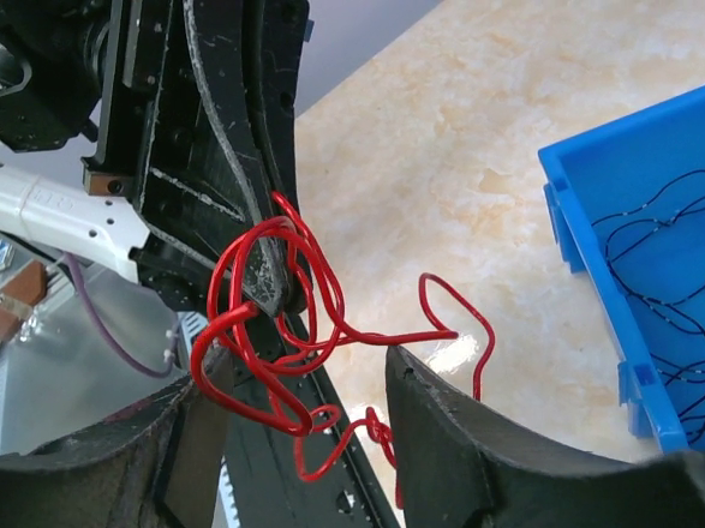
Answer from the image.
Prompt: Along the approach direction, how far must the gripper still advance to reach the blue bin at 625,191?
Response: 19.4 cm

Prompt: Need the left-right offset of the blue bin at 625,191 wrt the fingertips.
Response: Right: 22.6 cm

